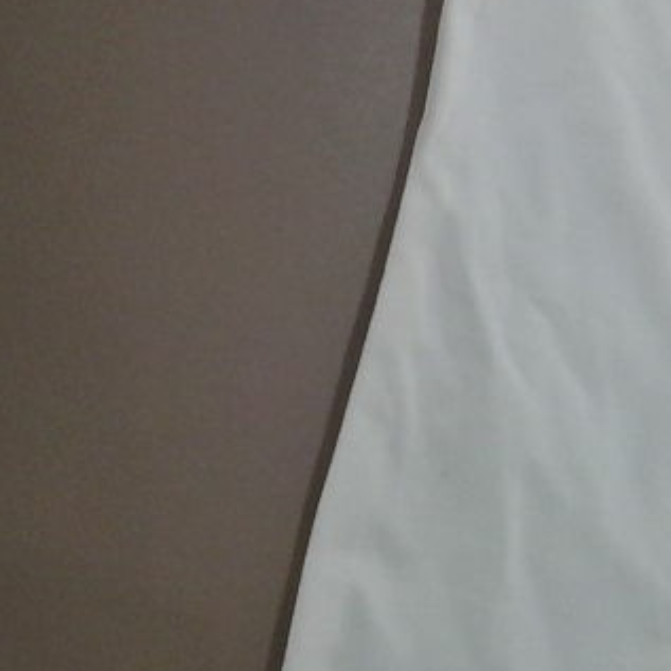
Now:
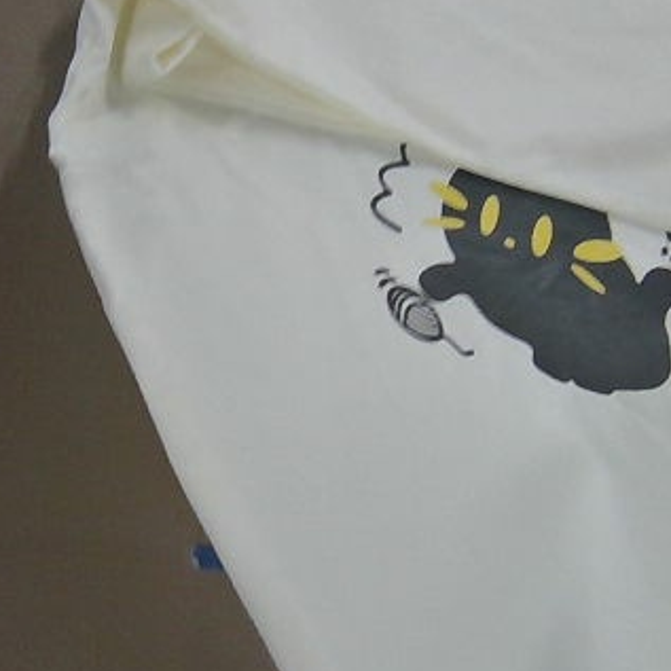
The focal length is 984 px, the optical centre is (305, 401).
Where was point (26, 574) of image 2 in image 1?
out of view
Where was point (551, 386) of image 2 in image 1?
out of view
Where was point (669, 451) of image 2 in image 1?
out of view
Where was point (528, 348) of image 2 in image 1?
out of view
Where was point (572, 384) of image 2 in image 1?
out of view
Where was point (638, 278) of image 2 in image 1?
out of view
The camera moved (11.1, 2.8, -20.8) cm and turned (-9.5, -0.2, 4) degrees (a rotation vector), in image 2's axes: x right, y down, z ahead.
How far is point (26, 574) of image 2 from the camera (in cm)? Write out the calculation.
Match in image 1: out of view, so can't triangulate
Depth ≈ 40.3 cm
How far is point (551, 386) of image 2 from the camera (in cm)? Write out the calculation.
Match in image 1: out of view, so can't triangulate
Depth ≈ 44.4 cm
